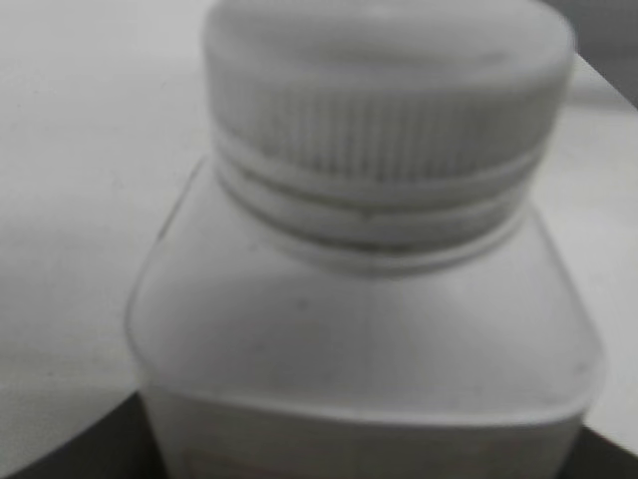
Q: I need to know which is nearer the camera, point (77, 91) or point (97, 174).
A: point (97, 174)
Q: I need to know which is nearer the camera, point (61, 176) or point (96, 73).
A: point (61, 176)
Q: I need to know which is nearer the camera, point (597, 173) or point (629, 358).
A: point (629, 358)
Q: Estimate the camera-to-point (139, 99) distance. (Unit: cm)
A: 31.3
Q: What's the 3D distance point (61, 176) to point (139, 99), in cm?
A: 8.9
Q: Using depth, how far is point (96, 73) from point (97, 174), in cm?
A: 12.8
